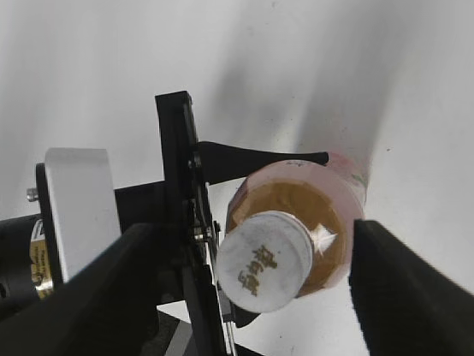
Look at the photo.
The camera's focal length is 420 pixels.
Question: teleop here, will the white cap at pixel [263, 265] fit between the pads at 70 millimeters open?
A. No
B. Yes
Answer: B.

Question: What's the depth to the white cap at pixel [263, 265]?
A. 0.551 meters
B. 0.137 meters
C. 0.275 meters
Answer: B.

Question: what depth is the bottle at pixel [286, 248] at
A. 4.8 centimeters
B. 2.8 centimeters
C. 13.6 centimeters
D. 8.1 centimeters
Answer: C.

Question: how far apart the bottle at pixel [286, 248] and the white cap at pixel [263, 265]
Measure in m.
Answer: 0.009 meters

